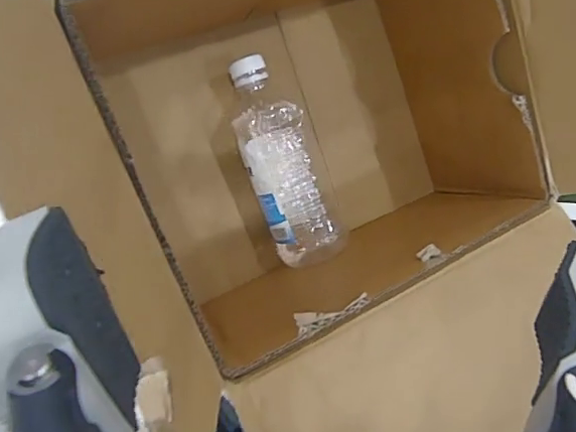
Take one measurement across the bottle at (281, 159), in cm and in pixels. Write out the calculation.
True size ≈ 18.3 cm
Edge pixels: (247, 57), (315, 261)
Size in pixels = √((315 − 247)² + (261 − 57)²) = 215 px
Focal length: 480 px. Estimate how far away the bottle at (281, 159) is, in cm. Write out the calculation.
Distance from the camera = focal length × true size / size in pixels = 480 × 18.3 / 215 = 40.9 cm
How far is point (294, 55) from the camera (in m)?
0.454
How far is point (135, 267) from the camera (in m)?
0.225
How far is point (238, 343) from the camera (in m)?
0.326
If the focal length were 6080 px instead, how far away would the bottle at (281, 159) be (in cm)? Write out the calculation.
Distance from the camera = focal length × true size / size in pixels = 6080 × 18.3 / 215 = 517.5 cm
